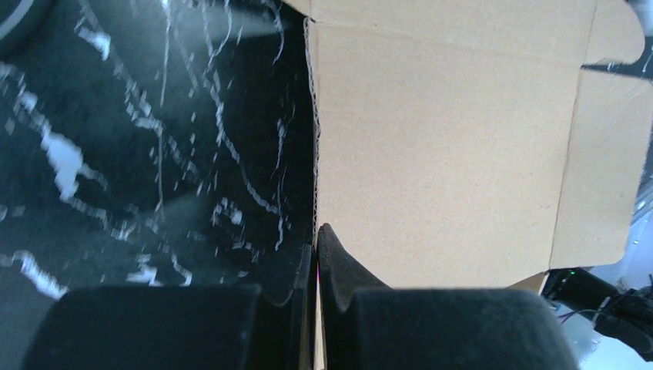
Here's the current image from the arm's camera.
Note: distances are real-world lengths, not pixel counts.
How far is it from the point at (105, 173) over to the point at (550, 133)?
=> 12.2 in.
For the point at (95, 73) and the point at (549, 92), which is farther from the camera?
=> The point at (549, 92).
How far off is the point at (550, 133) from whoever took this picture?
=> 10.5 in.
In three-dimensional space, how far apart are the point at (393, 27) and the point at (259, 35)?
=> 2.8 in.
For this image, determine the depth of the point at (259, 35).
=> 6.3 in.
